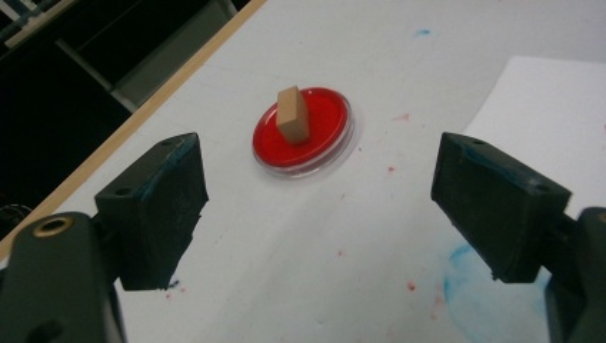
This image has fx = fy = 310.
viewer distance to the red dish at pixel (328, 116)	22 centimeters.
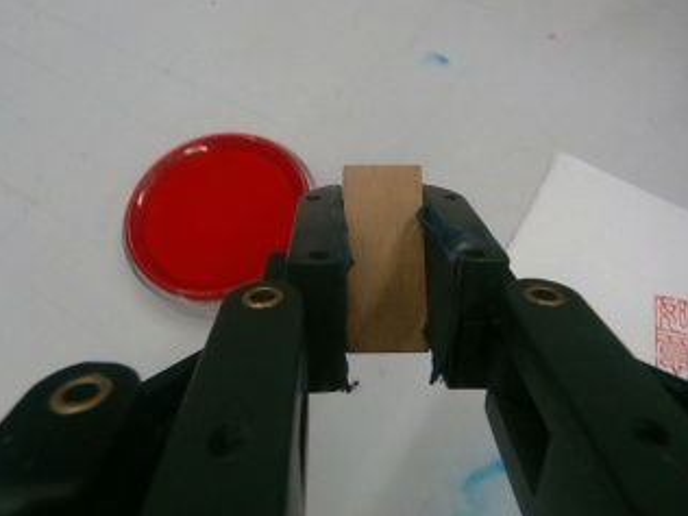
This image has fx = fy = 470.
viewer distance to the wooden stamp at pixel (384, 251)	10 centimeters.
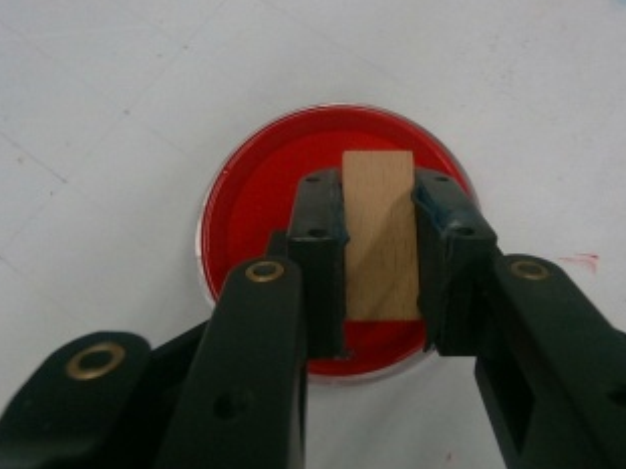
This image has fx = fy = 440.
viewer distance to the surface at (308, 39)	15 centimeters.
